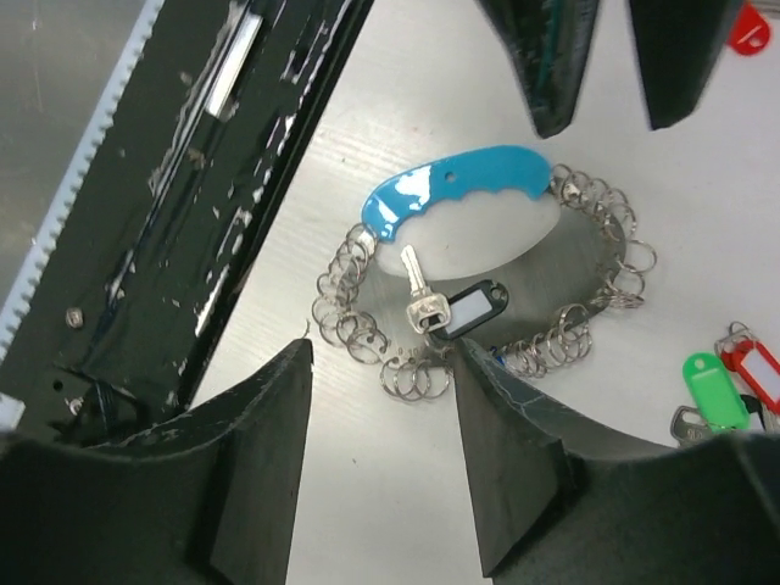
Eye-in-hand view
Q1. Reading the image line by line, starting at the top like a page of text, which of the red-tagged key @ (751, 33) or the small key @ (429, 313) comes later?
A1. the small key

Q2. If this photo were flipped horizontally, left to right, would the small key @ (429, 313) be on the right or left side of the red-tagged key @ (751, 33)?
A2. right

Q3. If a scanner bar swept this photo starting at its right side, which would it pass over later, the red-tagged key @ (751, 33) or the small key @ (429, 313)?
A3. the small key

